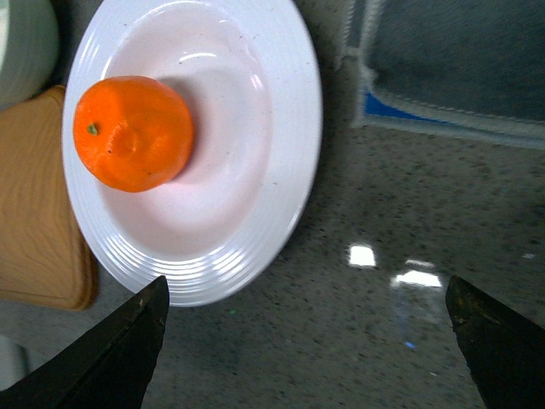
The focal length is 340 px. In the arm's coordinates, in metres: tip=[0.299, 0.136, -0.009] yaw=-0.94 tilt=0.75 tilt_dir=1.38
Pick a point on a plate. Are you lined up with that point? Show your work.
Plate: at (209, 229)
Where the gripper would land, going straight down: (383, 250)
Error right in the picture ≈ -0.108 m
Error up in the picture ≈ 0.007 m
Picture right, in the arm's axes = (cos(yaw), sin(yaw)) = (cos(-0.94), sin(-0.94)) = (0.590, -0.808)
Picture up, in the arm's axes = (-sin(yaw), cos(yaw)) = (0.808, 0.590)
Move = error right * picture right + error up * picture up = -0.108 * (0.590, -0.808) + 0.007 * (0.808, 0.590) = (-0.058, 0.091) m
Goal = tip + move = (0.299, 0.136) + (-0.058, 0.091) = (0.241, 0.227) m
Distance to move = sqrt((-0.058)^2 + 0.091^2) = 0.108 m
Lined up (within 0.02 m)? 0.108 >= 0.02, so no
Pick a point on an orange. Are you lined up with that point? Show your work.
Orange: at (133, 125)
Where the gripper would land, going straight down: (383, 250)
Error right in the picture ≈ -0.127 m
Error up in the picture ≈ 0.068 m
Picture right, in the arm's axes = (cos(yaw), sin(yaw)) = (cos(-0.94), sin(-0.94)) = (0.590, -0.808)
Picture up, in the arm's axes = (-sin(yaw), cos(yaw)) = (0.808, 0.590)
Move = error right * picture right + error up * picture up = -0.127 * (0.590, -0.808) + 0.068 * (0.808, 0.590) = (-0.020, 0.143) m
Goal = tip + move = (0.299, 0.136) + (-0.020, 0.143) = (0.279, 0.279) m
Distance to move = sqrt((-0.020)^2 + 0.143^2) = 0.144 m
Lined up (within 0.02 m)? 0.144 >= 0.02, so no
